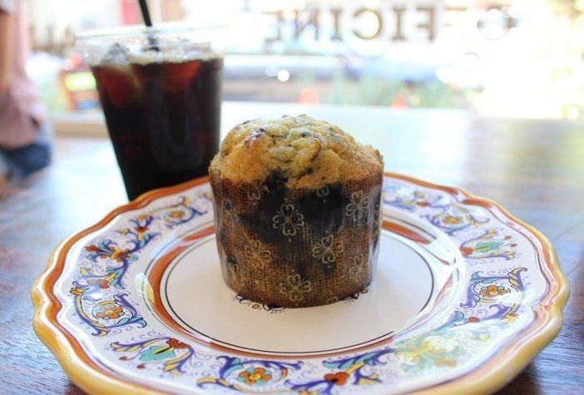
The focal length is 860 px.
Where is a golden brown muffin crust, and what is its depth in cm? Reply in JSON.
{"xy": [294, 153], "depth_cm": 37.3}
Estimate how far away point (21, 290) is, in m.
0.404
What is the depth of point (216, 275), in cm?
40.7
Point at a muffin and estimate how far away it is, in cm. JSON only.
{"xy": [295, 211], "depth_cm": 36.9}
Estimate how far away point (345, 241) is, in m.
0.383
